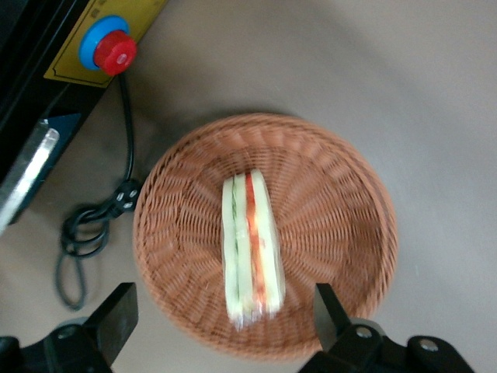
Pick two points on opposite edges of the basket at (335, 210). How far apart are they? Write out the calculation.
True size ≈ 28.5 cm
Opposite edges: (159, 304), (368, 164)
Size in pixels = √((368 − 159)² + (304 − 164)²) = 252 px
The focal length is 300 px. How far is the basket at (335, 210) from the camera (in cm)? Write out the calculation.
Distance = focal length × true size ÷ size in pixels = 300 × 28.5 ÷ 252 = 33.9 cm
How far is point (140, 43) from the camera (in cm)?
34.9
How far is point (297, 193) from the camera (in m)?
0.361
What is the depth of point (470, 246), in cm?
36.3
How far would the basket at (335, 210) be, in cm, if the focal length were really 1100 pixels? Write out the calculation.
Distance = focal length × true size ÷ size in pixels = 1100 × 28.5 ÷ 252 = 124.4 cm
